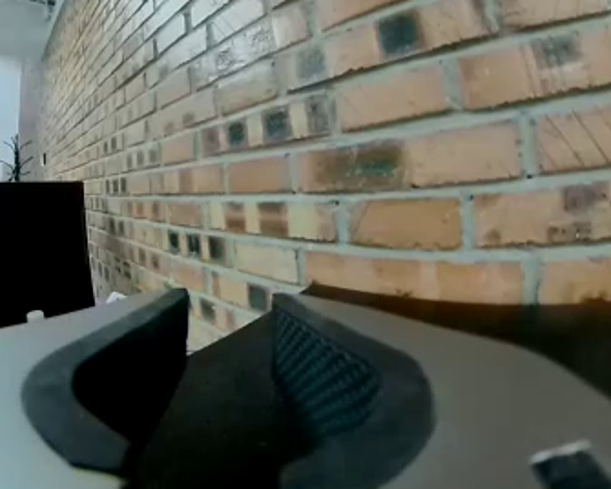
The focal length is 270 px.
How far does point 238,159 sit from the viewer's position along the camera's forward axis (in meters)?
0.377

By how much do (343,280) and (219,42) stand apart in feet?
1.269

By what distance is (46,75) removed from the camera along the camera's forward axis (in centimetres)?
119.7

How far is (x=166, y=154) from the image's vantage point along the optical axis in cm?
47.0

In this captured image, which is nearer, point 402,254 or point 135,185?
point 402,254

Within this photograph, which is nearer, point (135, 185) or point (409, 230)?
point (409, 230)

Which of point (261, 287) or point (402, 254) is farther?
point (261, 287)

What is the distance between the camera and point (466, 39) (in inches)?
7.97

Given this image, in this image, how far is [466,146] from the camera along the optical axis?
0.778ft

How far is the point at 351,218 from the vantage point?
31.5cm

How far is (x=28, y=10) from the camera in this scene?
3.031 feet

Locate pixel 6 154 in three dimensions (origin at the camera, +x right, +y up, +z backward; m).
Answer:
(-3.300, 0.765, -1.794)

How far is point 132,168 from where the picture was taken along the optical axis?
22.34 inches

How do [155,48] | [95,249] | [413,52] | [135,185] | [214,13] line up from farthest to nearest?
1. [95,249]
2. [135,185]
3. [155,48]
4. [214,13]
5. [413,52]

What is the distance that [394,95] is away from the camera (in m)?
0.252

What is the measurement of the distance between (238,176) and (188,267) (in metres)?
0.228

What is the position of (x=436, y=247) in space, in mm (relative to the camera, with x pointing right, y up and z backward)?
(127, -7, -277)

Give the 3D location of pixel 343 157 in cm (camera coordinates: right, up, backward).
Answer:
(4.5, 9.2, -29.9)

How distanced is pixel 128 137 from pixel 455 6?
69.7 centimetres

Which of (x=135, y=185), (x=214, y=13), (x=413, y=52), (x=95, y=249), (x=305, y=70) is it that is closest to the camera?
(x=413, y=52)

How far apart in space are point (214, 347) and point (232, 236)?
0.235m

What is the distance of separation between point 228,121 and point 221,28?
0.519 ft

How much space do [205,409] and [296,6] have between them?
0.407 meters
